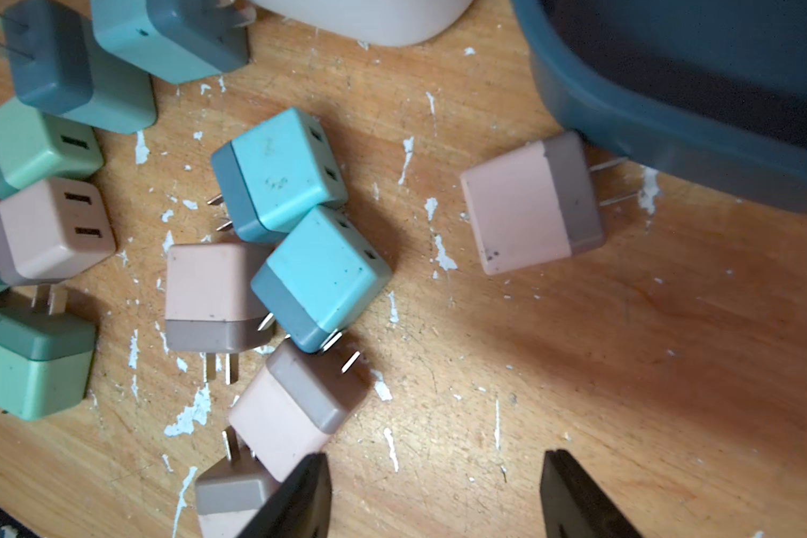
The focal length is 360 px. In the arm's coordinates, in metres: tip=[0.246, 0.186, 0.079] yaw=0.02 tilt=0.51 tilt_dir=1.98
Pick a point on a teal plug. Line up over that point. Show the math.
Teal plug: pixel (31, 144)
Spot straight below the gripper: (469, 388)
Offset right in the image ~ -0.215 m
Offset up in the image ~ 0.105 m
Image right, in the arm's axes = (cos(yaw), sin(yaw)) = (cos(0.02), sin(0.02)) = (1.000, 0.020)
Image up, in the arm's axes = (-sin(yaw), cos(yaw)) = (-0.020, 1.000)
Move = offset right * image right + offset up * image up = -0.215 * (1.000, 0.020) + 0.105 * (-0.020, 1.000) = (-0.217, 0.101) m
New position = tip + move = (0.246, 0.186) + (-0.217, 0.101) = (0.029, 0.287) m
Distance to move = sqrt((-0.217)**2 + 0.101**2) = 0.239 m
Already lined up (within 0.02 m)? 0.239 >= 0.02, so no
